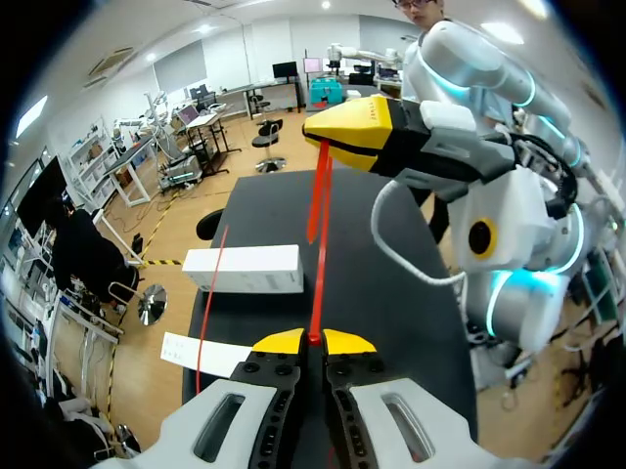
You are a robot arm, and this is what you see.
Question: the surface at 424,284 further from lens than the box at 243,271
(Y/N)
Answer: Y

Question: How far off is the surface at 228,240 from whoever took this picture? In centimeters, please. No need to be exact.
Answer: 60 cm

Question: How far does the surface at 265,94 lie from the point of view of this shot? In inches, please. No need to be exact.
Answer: 141 in

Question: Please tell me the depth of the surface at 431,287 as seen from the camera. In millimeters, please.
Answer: 469 mm

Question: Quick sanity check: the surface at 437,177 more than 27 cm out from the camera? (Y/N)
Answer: N

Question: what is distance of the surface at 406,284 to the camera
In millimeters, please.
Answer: 481 mm

